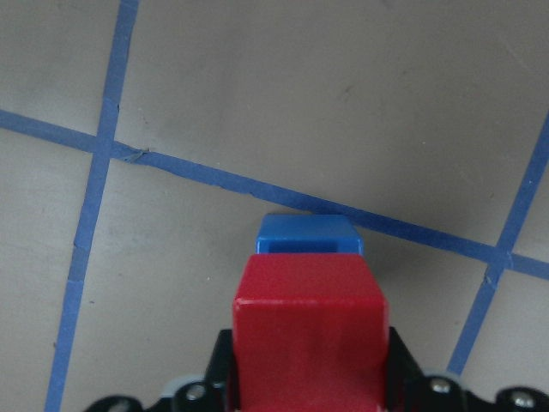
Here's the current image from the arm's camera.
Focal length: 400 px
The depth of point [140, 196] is 23.1 centimeters.
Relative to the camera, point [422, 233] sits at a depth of 23.1 centimeters.
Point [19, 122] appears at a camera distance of 22.5 centimeters.
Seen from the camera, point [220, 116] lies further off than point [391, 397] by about 8.9 centimeters.
